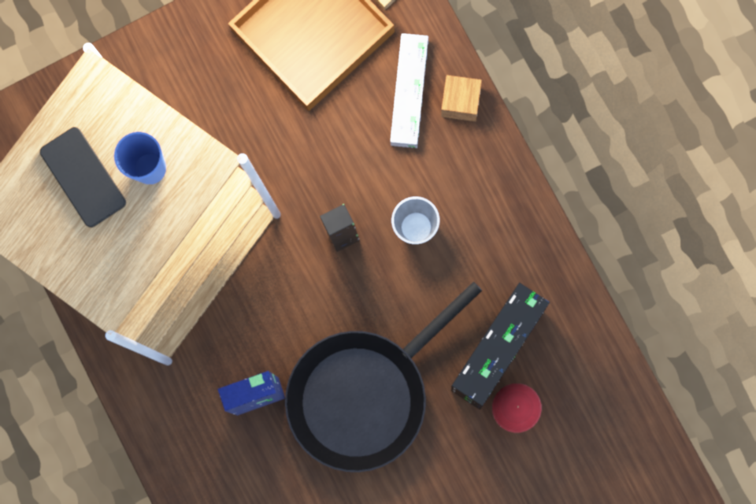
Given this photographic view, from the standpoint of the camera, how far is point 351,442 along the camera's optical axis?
293.7 cm

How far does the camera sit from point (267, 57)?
3.035 m

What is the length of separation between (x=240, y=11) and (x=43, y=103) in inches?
15.24

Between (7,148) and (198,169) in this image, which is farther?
(7,148)

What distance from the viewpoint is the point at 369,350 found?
2957mm

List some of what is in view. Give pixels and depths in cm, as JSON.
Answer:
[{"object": "cup", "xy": [415, 220], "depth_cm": 298.5}]

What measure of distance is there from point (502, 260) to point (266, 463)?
539 mm

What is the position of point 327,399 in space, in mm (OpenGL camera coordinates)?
(-88, -255, -2948)

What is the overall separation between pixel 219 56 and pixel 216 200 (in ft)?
1.562

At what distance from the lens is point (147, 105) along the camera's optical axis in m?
2.499

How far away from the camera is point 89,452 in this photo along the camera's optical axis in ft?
12.191

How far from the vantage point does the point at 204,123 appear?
3.026 meters

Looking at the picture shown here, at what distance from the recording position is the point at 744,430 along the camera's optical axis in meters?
3.670

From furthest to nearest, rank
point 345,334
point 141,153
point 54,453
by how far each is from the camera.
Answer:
point 54,453 > point 345,334 > point 141,153

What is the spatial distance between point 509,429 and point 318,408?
0.332 meters

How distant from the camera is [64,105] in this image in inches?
98.58

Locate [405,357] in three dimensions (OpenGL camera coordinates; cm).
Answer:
(4.8, -18.1, -291.7)

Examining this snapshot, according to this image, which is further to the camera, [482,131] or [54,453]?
[54,453]
